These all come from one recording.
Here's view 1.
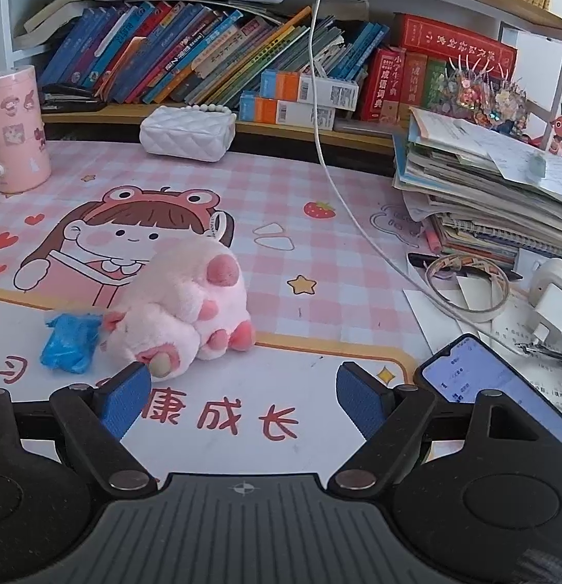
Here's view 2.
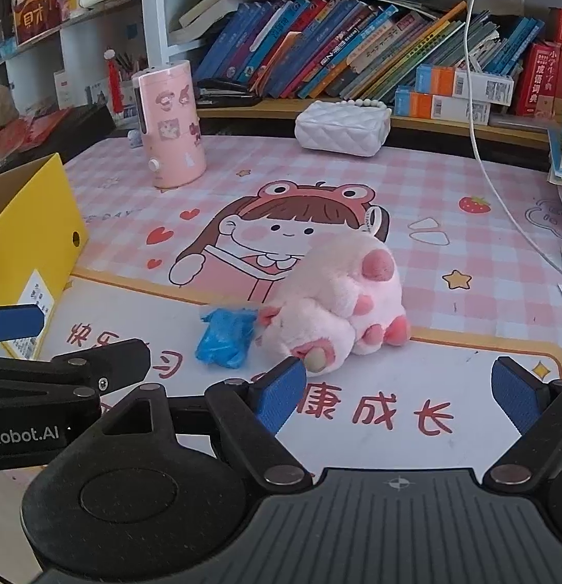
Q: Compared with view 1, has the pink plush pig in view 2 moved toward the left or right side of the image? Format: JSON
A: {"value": "right"}
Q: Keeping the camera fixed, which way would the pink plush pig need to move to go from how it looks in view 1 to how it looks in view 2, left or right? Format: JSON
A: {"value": "right"}
